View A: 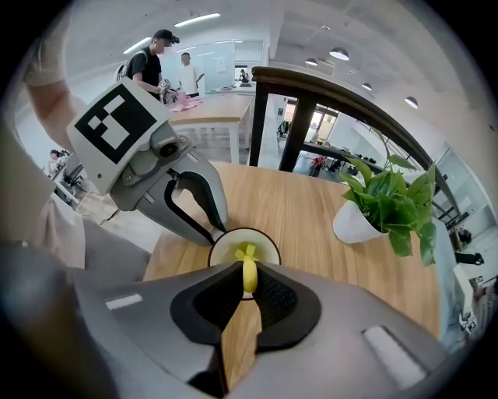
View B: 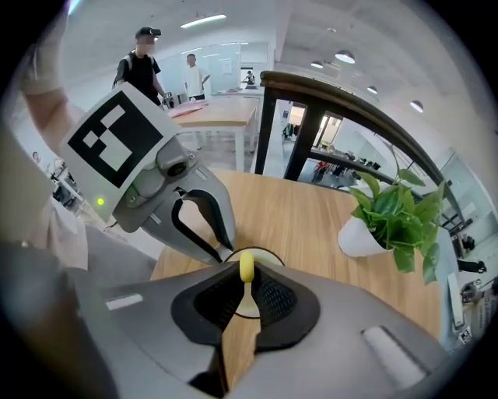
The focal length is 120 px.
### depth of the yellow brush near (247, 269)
~8.6 cm

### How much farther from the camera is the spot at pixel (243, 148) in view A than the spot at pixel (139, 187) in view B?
168.4 cm

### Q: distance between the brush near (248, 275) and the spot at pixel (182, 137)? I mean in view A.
~14.8 cm

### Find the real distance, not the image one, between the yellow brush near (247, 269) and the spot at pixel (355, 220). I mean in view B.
~22.7 cm

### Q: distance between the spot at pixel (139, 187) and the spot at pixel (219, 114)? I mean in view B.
~85.4 cm

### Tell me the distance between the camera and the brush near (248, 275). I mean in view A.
~8.5 cm

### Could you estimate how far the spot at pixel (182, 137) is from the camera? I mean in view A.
~10.9 cm

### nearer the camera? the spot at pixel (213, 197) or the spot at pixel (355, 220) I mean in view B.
the spot at pixel (213, 197)

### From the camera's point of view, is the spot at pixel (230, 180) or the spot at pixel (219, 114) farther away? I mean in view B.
the spot at pixel (219, 114)

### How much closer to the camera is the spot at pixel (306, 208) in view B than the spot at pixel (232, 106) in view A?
49.4 cm

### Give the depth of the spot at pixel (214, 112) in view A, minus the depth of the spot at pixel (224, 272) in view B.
58.1 cm

